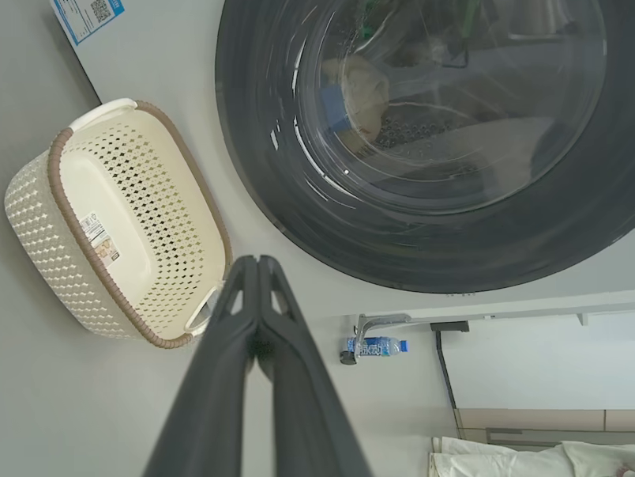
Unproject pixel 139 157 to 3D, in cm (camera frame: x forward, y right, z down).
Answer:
(49.7, -24.7, -11.2)

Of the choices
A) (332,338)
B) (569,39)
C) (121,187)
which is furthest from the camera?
(332,338)

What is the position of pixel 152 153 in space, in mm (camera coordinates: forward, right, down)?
(496, -227, -116)

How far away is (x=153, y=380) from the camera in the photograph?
22.33 inches

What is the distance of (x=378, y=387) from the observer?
64.80 inches

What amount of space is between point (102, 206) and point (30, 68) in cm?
21.6

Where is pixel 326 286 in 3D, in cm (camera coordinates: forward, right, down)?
(57.1, 1.1, 7.0)

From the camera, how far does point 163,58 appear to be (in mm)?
441

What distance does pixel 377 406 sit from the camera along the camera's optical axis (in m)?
1.594

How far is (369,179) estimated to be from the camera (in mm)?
500

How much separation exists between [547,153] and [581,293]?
0.170 meters

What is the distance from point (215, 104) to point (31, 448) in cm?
44.9

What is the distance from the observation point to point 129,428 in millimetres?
509

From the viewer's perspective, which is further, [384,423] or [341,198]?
[384,423]

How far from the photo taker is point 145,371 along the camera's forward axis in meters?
0.555

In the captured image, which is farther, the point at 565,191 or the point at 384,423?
the point at 384,423

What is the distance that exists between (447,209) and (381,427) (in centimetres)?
133.2

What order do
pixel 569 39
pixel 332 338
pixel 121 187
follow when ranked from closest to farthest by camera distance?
1. pixel 569 39
2. pixel 121 187
3. pixel 332 338

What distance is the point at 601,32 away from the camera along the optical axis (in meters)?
0.367

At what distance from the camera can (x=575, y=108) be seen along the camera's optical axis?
1.334ft

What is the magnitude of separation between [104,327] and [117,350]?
0.511ft

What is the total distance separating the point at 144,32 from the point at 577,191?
1.673 ft
